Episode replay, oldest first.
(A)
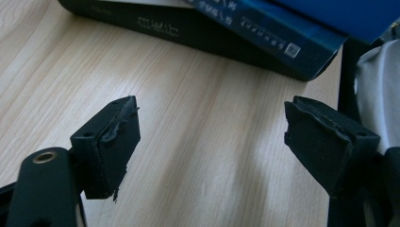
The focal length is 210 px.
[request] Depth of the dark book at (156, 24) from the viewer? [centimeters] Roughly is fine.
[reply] 15 cm
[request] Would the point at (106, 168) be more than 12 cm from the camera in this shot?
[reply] no
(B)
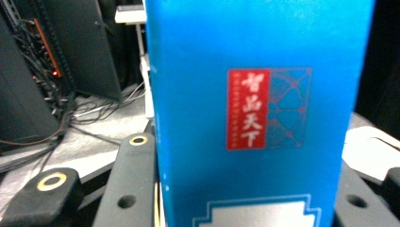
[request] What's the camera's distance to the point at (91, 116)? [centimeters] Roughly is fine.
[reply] 161 cm
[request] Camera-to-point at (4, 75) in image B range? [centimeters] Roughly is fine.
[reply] 106 cm
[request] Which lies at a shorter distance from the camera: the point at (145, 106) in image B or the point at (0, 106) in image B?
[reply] the point at (0, 106) in image B
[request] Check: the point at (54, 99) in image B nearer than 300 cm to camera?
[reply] yes
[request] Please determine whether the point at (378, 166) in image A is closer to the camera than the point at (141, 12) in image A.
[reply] yes
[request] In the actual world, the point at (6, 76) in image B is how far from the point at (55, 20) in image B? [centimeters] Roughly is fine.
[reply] 54 cm
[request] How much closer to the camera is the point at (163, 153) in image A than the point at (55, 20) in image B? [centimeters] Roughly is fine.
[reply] 125 cm
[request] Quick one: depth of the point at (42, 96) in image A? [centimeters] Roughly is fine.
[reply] 14 cm
